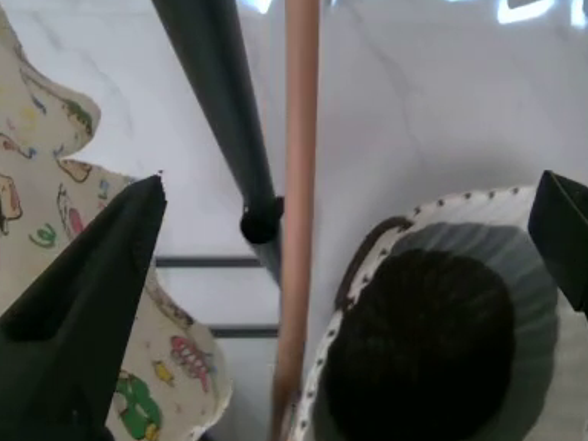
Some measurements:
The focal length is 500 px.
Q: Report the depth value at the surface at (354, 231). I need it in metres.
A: 1.061 m
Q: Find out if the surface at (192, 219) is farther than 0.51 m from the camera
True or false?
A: true
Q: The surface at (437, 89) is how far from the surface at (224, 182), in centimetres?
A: 52.9 cm
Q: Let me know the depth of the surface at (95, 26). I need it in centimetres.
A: 116.7 cm
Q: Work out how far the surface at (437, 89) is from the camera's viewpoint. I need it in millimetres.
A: 1121 mm
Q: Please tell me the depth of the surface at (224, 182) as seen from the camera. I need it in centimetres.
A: 108.4 cm
